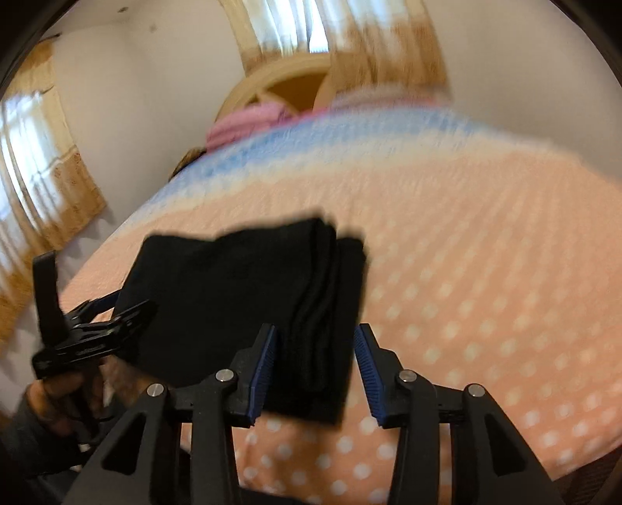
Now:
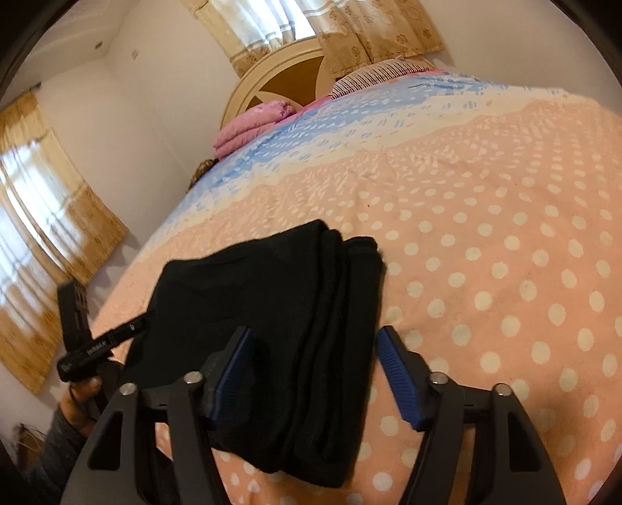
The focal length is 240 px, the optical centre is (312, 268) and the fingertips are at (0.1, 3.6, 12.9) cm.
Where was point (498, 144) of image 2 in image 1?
[477, 181]
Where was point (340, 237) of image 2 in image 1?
[334, 235]
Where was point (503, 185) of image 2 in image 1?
[475, 214]
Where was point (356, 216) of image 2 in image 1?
[347, 222]
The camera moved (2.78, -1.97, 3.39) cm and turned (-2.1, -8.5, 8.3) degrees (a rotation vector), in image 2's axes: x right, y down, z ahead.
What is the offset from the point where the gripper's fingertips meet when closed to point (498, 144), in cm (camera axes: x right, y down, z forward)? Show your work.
In image 1: (477, 181)
Lens distortion: too large to triangulate
Depth ≈ 15.7 cm
Right of the camera ≈ 18.2 cm
Down from the camera ≈ -12.1 cm
From the fingertips = (right, down, depth) - fingertips = (18.2, -12.1, 15.7) - (0.1, 3.6, 12.9) = (18.1, -15.7, 2.8) cm
Between the fingers? no
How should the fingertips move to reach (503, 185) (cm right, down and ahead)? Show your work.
In image 1: (475, 214)
Lens distortion: too large to triangulate
Depth ≈ 11.6 cm
Right of the camera ≈ 12.8 cm
Down from the camera ≈ -5.6 cm
From the fingertips = (right, down, depth) - fingertips = (12.8, -5.6, 11.6) - (0.1, 3.6, 12.9) = (12.7, -9.2, -1.3) cm
Between the fingers? no
